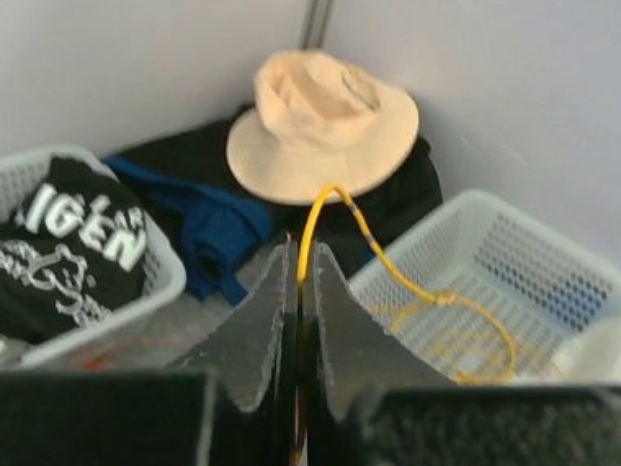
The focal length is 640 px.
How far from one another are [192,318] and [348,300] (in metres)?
0.651

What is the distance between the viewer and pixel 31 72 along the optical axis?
69.9cm

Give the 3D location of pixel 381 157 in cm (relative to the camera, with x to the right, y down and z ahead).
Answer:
(9.1, -9.7, 81.9)

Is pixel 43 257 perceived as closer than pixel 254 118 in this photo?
Yes

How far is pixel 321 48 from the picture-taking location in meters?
0.994

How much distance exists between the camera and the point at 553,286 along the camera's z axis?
82.7cm

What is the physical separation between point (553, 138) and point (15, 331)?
630 millimetres

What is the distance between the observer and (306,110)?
822 millimetres

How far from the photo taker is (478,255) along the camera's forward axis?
875 millimetres

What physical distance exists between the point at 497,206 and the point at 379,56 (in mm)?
277

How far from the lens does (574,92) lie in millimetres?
735

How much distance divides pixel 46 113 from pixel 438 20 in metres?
0.508

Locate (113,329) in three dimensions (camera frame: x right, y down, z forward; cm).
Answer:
(-18.0, 8.7, 59.5)

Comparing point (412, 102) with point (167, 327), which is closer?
point (167, 327)

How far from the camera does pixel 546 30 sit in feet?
2.393

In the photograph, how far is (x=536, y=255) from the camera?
828 millimetres

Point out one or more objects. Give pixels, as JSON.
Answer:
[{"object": "thin yellow cable", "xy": [309, 229]}]

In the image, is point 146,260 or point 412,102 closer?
point 146,260
